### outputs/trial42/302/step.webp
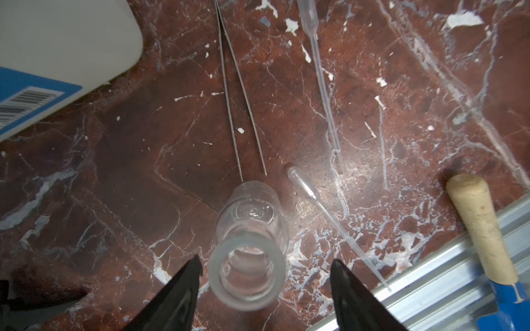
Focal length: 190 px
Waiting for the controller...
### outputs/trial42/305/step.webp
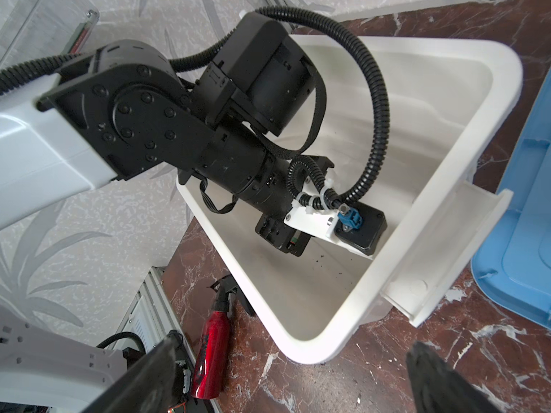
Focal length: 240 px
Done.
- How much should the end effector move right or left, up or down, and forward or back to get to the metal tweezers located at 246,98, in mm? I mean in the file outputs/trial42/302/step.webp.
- 12 mm left, then 66 mm up, then 86 mm forward
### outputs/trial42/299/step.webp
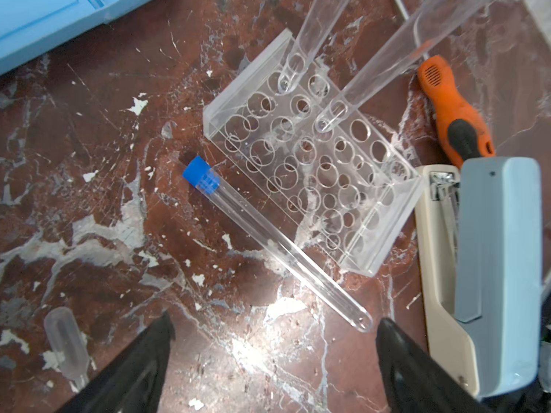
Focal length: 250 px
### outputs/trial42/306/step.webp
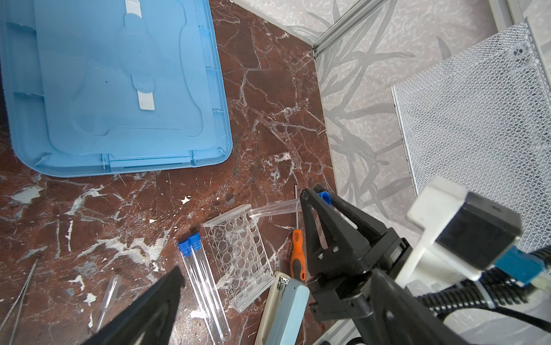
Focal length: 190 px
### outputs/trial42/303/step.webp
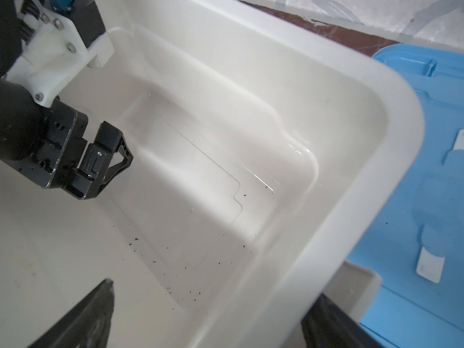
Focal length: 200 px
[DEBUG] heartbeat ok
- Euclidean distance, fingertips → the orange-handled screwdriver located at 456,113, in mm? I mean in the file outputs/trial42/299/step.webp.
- 214 mm
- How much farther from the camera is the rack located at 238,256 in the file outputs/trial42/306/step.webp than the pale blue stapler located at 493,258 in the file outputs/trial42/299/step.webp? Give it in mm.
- 183 mm
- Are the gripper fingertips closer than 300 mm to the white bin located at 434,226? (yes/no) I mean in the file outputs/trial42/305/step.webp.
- yes
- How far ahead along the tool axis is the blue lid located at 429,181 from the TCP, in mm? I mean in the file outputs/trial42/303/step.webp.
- 127 mm
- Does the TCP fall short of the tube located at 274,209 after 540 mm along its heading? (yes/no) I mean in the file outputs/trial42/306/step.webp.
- no
